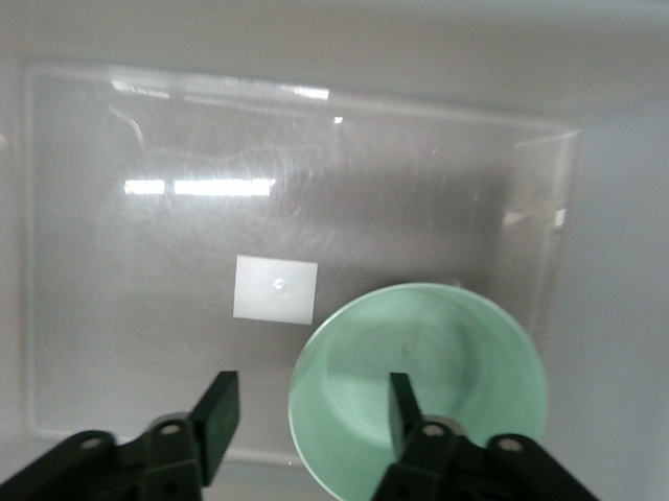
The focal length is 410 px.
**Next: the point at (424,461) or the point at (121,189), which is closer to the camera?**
point at (424,461)

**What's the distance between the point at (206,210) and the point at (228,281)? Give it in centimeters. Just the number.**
4.1

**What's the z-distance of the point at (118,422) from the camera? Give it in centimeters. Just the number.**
24.1

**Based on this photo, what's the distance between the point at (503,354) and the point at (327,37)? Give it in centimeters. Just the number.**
17.0

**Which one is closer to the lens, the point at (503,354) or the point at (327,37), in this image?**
point at (327,37)

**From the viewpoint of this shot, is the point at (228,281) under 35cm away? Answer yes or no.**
Yes

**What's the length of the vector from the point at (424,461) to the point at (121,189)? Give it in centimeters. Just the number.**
20.5

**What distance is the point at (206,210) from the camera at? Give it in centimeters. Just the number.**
22.2

